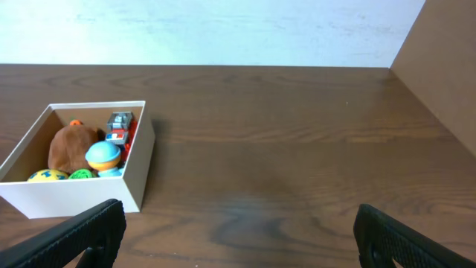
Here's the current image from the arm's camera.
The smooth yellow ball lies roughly 41.8 cm from the fingertips.
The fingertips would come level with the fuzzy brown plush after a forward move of 30.8 cm.
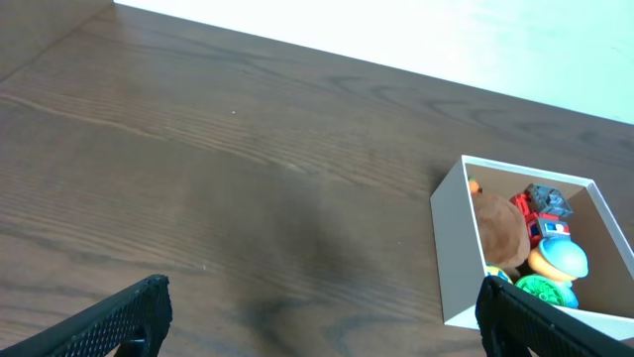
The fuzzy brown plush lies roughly 36.0 cm from the fingertips.
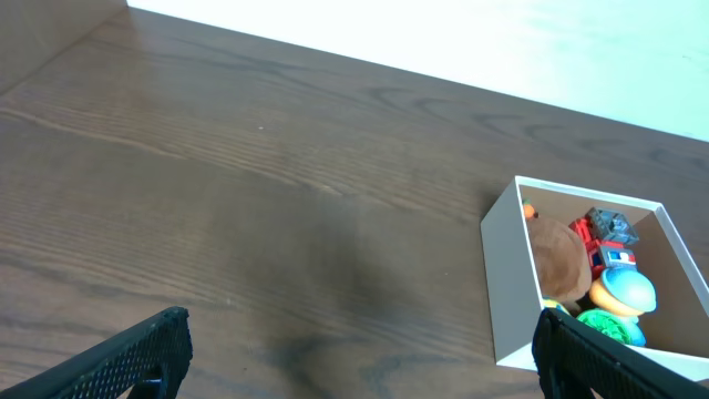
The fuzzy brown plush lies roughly 35.9 cm from the fingertips.
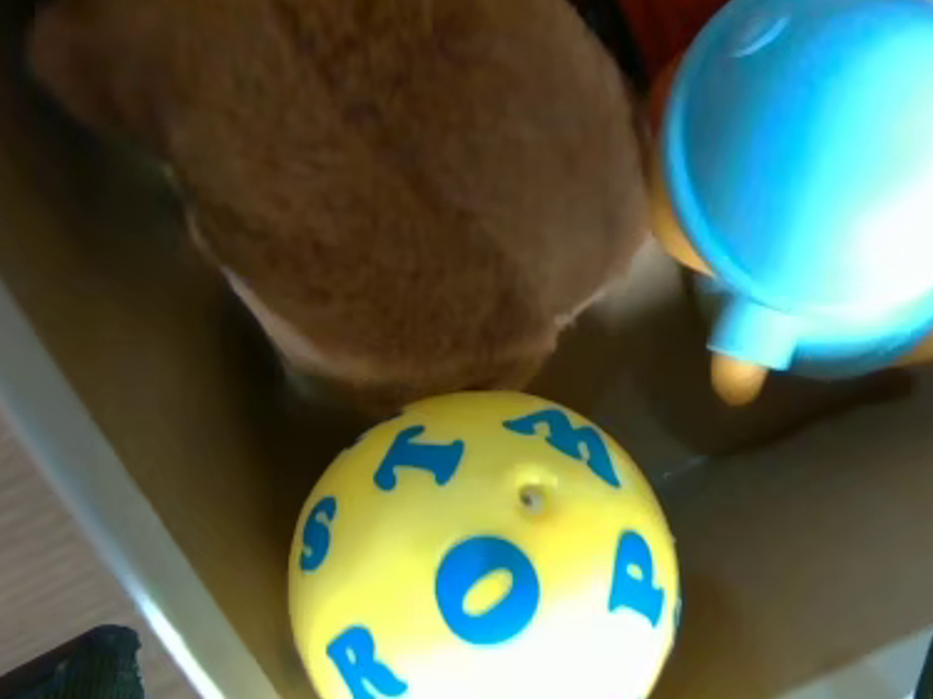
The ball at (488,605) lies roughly 1.4 cm from the fingertips.
